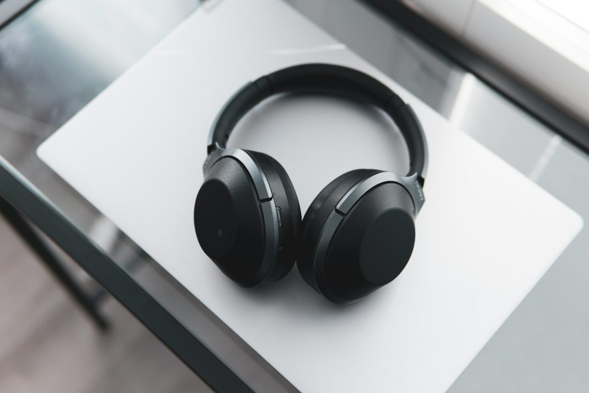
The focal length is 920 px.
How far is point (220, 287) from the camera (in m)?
0.732
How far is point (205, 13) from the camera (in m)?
0.864
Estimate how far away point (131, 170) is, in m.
0.785
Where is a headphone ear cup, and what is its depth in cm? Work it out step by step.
Position in the image: (355, 238)
Endpoints: (317, 290), (398, 184)
Size in pixels = √((398 − 317)² + (290 − 184)²) = 133 px
Real size ≈ 9.6 cm
Distance = focal length × real size ÷ size in pixels = 920 × 9.6 ÷ 133 = 66.4 cm
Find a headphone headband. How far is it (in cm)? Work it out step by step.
Position in the image: (327, 86)
Endpoints: (237, 92), (416, 116)
Size in pixels = √((416 − 237)² + (116 − 92)²) = 181 px
Real size ≈ 14.8 cm
Distance = focal length × real size ÷ size in pixels = 920 × 14.8 ÷ 181 = 75.2 cm
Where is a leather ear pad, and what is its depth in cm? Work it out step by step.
Position in the image: (285, 210)
Endpoints: (272, 157), (289, 270)
Size in pixels = √((289 − 272)² + (270 − 157)²) = 114 px
Real size ≈ 8.3 cm
Distance = focal length × real size ÷ size in pixels = 920 × 8.3 ÷ 114 = 67.0 cm
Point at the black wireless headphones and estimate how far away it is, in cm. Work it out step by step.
Position in the image: (334, 219)
Endpoints: (196, 198), (422, 198)
Size in pixels = 422 − 196 = 226 px
Real size ≈ 16.4 cm
Distance = focal length × real size ÷ size in pixels = 920 × 16.4 ÷ 226 = 66.8 cm
